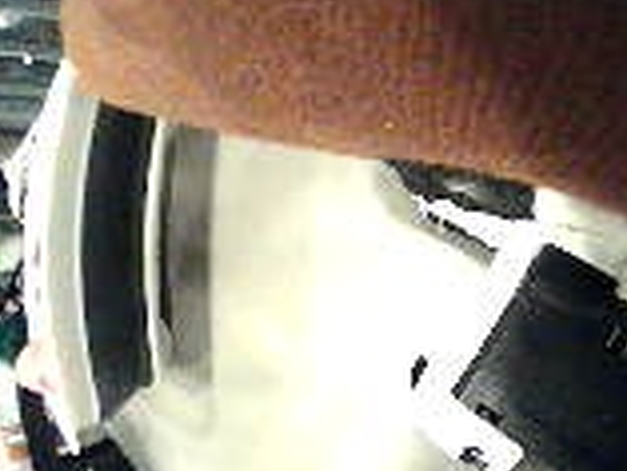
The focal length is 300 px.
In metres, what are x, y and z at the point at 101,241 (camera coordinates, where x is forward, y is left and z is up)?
(0.223, 0.170, 0.004)

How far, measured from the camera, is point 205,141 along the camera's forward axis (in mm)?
272

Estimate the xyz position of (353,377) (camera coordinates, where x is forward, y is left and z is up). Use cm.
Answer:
(15.7, -2.1, -8.0)

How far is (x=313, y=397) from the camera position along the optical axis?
0.173 metres

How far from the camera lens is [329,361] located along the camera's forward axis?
6.64 inches

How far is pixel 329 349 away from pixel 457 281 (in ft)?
0.279

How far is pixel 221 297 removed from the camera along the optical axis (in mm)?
237

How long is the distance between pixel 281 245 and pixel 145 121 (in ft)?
0.613

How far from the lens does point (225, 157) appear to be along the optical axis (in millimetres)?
249

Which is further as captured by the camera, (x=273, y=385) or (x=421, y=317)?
(x=273, y=385)

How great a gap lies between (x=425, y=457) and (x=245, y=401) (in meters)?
0.146

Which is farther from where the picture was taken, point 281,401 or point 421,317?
point 281,401

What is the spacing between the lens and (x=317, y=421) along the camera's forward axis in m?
0.170

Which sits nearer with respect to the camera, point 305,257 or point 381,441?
point 381,441

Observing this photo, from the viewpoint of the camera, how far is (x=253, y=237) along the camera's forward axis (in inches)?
8.61

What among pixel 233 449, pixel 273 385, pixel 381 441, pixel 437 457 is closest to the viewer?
pixel 437 457

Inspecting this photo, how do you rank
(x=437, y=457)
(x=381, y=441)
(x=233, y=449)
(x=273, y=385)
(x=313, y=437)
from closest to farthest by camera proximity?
(x=437, y=457) < (x=381, y=441) < (x=313, y=437) < (x=273, y=385) < (x=233, y=449)

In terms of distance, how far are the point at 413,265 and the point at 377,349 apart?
0.050 metres

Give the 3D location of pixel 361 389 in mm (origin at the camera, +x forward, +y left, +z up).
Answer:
(153, -25, -86)

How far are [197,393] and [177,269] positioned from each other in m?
0.119

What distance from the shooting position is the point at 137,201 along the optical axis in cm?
26.0

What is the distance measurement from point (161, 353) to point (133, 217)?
12.7cm

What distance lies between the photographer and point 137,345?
24.5 cm
